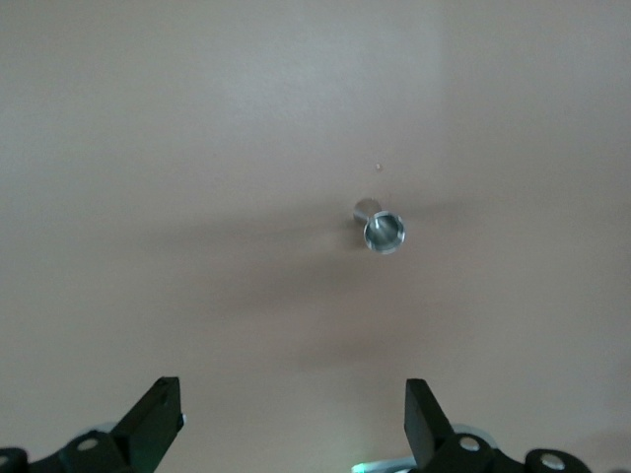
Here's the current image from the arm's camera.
How much distance separates the camera from the spot at pixel column 141, row 272?
(a) 54.5 centimetres
(b) 36.3 centimetres
(c) 82.0 centimetres

(a) 54.5 centimetres

How much distance separates the camera from the spot at pixel column 344, row 44?
(a) 48.2 centimetres
(b) 27.4 centimetres

(a) 48.2 centimetres

How much distance separates the camera from the spot at pixel column 172, row 454?
(a) 190.5 centimetres
(b) 91.5 centimetres
(c) 132.0 centimetres
(d) 63.5 centimetres

(d) 63.5 centimetres

How much distance separates the camera from the spot at pixel column 506, row 315?
(a) 40.7 centimetres
(b) 60.6 centimetres

(b) 60.6 centimetres

How much distance separates the camera from the spot at pixel column 528, row 165?
(a) 32.4 centimetres
(b) 54.0 centimetres

(b) 54.0 centimetres

How much distance separates the camera from the spot at pixel column 267, row 430?
(a) 32.3 centimetres
(b) 23.0 centimetres
(c) 45.3 centimetres
(d) 63.5 centimetres

(d) 63.5 centimetres

Estimate the true distance between the spot at pixel column 141, row 272 and the spot at pixel column 344, row 44.
(a) 257.3 centimetres
(b) 76.3 centimetres
(c) 41.6 centimetres
(d) 140.2 centimetres

(c) 41.6 centimetres

